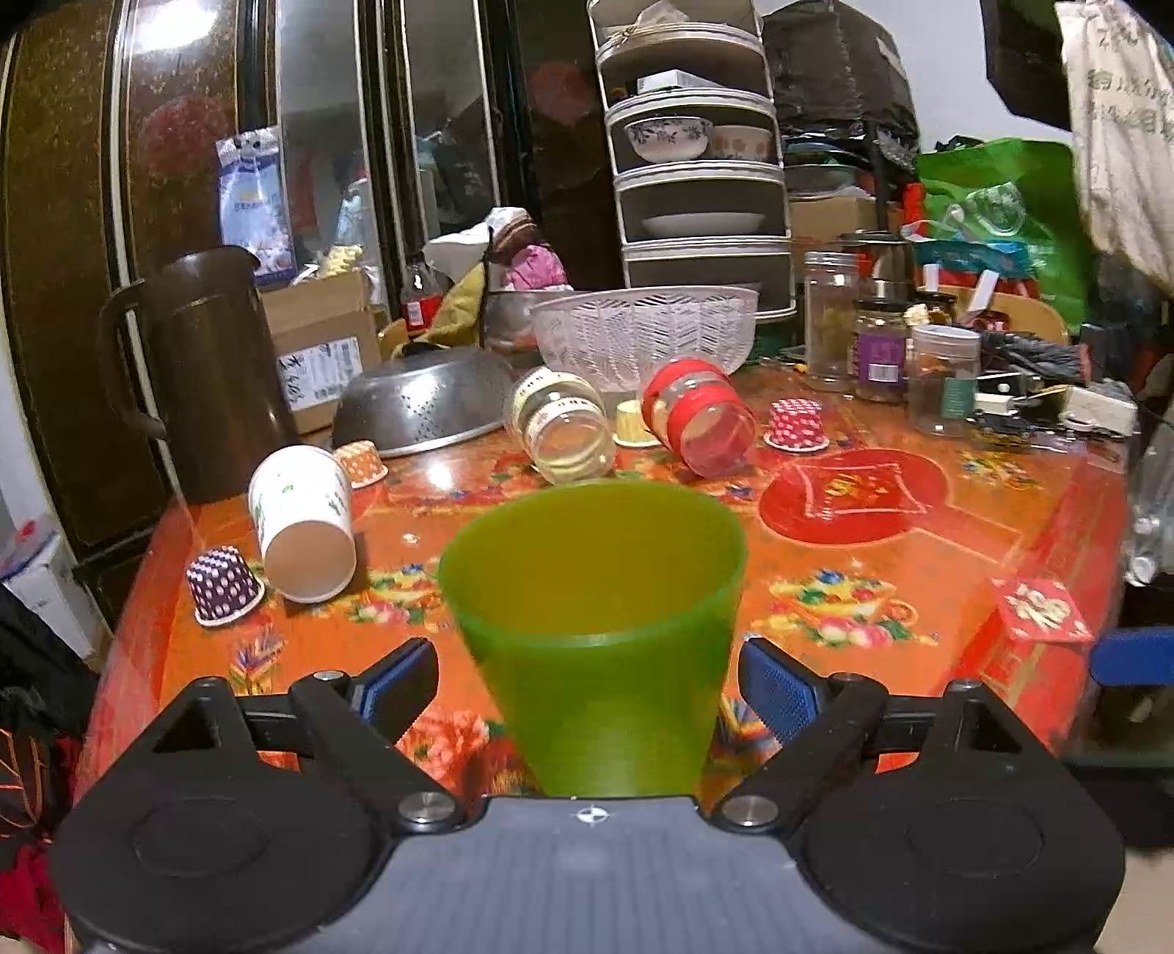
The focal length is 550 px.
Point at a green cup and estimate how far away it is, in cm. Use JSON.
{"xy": [593, 601], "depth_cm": 16.4}
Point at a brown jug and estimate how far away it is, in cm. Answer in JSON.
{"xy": [210, 356], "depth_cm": 43.6}
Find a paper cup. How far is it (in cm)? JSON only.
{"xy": [299, 492], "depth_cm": 27.3}
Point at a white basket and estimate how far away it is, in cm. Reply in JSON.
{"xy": [613, 339], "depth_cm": 47.9}
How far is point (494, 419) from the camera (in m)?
0.538
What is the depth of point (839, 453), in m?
0.385
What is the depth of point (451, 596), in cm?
12.0
